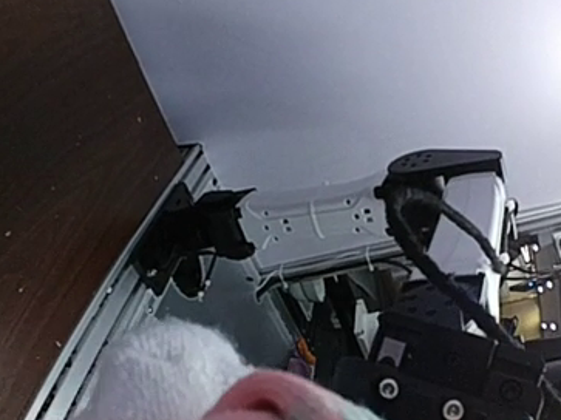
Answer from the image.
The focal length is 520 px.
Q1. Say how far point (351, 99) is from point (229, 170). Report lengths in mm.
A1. 247 millimeters

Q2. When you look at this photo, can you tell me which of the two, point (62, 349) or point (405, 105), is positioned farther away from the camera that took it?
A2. Point (405, 105)

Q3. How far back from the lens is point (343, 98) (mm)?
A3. 800 millimeters

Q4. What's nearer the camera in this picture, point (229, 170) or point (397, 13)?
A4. Point (397, 13)

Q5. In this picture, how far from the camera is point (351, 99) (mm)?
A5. 800 millimeters

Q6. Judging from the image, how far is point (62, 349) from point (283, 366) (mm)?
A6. 578 millimeters

